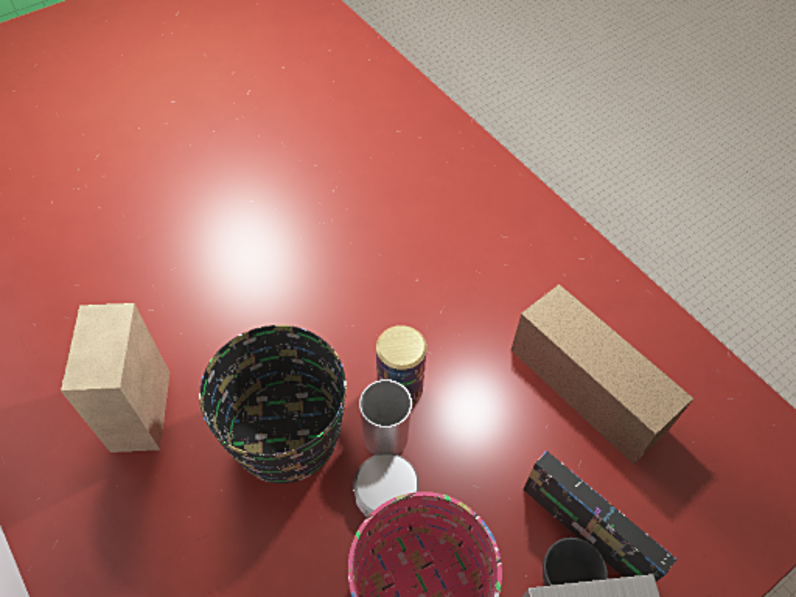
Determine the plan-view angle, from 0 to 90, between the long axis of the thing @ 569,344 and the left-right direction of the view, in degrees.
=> about 50°
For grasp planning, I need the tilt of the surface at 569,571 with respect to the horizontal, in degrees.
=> about 0°
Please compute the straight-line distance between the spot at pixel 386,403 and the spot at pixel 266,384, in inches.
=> about 7in
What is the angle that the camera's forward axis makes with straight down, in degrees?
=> about 34°
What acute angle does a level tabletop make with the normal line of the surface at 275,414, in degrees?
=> about 90°
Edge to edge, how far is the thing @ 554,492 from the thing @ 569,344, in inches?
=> about 4in
